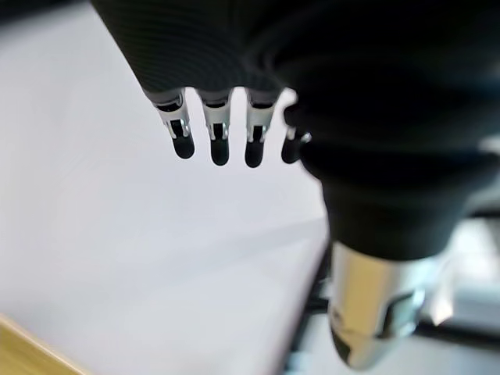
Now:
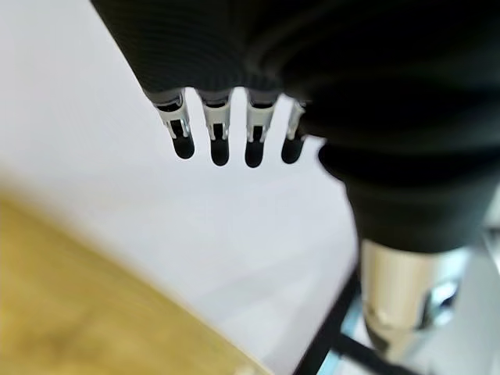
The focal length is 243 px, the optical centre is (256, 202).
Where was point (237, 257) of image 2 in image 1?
[165, 351]
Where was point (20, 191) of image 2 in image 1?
[9, 292]
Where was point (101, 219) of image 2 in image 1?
[63, 316]
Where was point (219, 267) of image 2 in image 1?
[147, 360]
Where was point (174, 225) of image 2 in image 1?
[120, 322]
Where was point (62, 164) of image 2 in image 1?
[46, 270]
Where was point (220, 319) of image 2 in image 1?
out of view
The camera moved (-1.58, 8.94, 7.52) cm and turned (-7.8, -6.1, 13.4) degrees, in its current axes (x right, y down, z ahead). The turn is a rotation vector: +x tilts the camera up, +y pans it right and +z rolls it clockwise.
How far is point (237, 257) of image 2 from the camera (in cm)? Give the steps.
Same point in image 1: (165, 351)
Lens distortion: small
Without the rotation = (165, 351) rotated by (7.8, 6.1, -13.4) degrees = (228, 318)
Parallax in y = 318 - 257 = 61 px
Pixels from centre = 318 - 202 = 116 px
Depth = (focal length * move down - pixels from centre * move ahead) / parallax = (243 * 8.94 - 116 * 7.52) / 61 = (2172.42 - 872.32) / 61 = 1300.1 / 61 = 21.3 cm
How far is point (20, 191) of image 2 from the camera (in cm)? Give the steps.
Same point in image 1: (9, 292)
Lens distortion: small
Without the rotation = (9, 292) rotated by (7.8, 6.1, -13.4) degrees = (86, 294)
Parallax in y = 294 - 191 = 103 px
Pixels from centre = 294 - 202 = 92 px
Depth = (focal length * move down - pixels from centre * move ahead) / parallax = (243 * 8.94 - 92 * 7.52) / 103 = (2172.42 - 691.84) / 103 = 1480.58 / 103 = 14.4 cm
